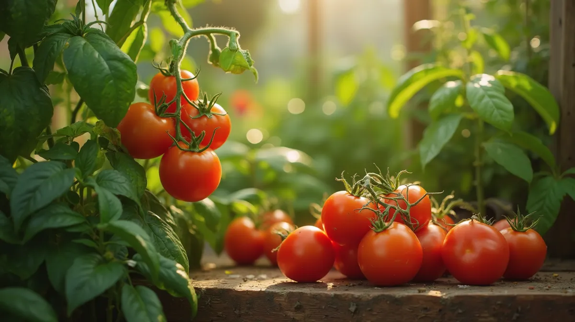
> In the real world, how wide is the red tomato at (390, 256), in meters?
approx. 0.065 meters
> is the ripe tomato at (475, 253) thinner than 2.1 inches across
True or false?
false
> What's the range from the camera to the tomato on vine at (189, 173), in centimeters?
approx. 81.1 centimeters
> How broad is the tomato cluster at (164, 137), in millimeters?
approx. 109 millimeters
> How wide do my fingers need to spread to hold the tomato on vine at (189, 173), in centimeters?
approx. 6.4 centimeters
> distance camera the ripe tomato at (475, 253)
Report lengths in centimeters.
approx. 80.0 centimeters
